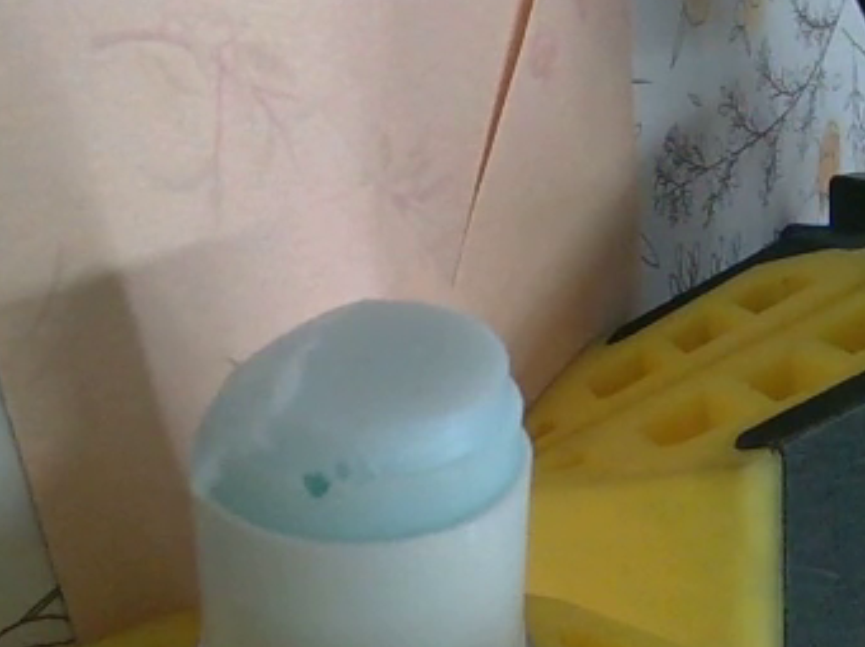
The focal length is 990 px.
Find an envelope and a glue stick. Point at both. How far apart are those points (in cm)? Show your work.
Envelope: pixel (257, 1), depth: about 9.5 cm
Glue stick: pixel (364, 447), depth: about 5.9 cm
Gap across the image: about 3.8 cm
Depth gap = 9.5 - 5.9 = 3.6 cm
Straight-line distance = sqrt(gap across the image^2 + depth gap^2) = sqrt(3.8^2 + 3.6^2) = 5.2 cm
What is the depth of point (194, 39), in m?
0.089
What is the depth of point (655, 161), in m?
0.168
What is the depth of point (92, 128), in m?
0.083
